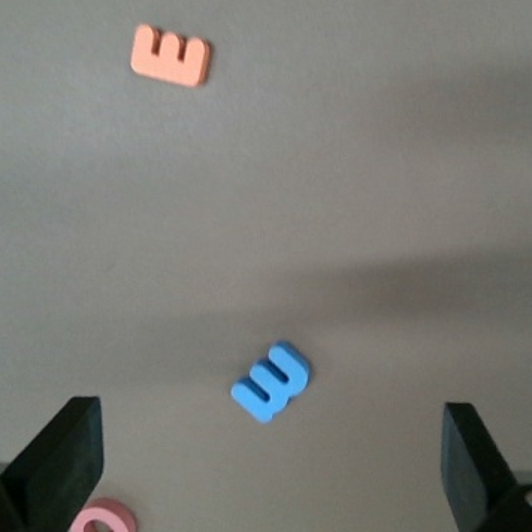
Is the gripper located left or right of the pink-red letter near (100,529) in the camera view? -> right
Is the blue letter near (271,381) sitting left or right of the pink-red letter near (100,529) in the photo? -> right
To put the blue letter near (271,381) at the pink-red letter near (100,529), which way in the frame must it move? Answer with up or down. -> down
